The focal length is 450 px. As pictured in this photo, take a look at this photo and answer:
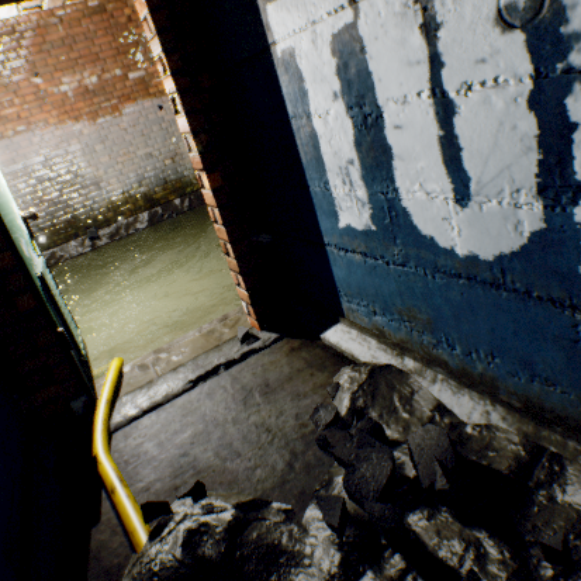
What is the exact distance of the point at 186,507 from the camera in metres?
1.73

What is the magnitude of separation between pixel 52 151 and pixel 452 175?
638cm

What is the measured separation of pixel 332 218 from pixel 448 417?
0.97 m

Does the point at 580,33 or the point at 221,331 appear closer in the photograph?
the point at 580,33

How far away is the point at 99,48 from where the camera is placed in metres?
6.00

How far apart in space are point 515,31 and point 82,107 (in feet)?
21.6

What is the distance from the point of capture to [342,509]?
1.58 m

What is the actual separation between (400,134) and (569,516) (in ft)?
4.12

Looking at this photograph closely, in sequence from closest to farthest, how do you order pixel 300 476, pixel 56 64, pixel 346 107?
pixel 346 107
pixel 300 476
pixel 56 64

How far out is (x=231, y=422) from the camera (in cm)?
226

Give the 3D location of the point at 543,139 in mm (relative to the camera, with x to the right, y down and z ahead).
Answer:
(625, -380, 1152)

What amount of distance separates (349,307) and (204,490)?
44.6 inches

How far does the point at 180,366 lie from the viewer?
2811mm

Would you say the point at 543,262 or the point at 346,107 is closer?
the point at 543,262

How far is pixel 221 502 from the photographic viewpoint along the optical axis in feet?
5.76

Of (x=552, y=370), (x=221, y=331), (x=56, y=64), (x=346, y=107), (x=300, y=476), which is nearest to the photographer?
(x=552, y=370)

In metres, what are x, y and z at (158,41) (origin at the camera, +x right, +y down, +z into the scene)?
(-0.69, -1.31, 2.19)

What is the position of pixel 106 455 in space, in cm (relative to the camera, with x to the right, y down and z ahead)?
(-90, 79, 219)

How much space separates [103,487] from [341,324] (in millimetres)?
1421

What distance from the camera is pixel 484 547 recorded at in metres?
1.40

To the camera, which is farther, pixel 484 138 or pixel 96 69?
pixel 96 69

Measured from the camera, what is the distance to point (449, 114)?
52.7 inches

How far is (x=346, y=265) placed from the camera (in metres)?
2.25
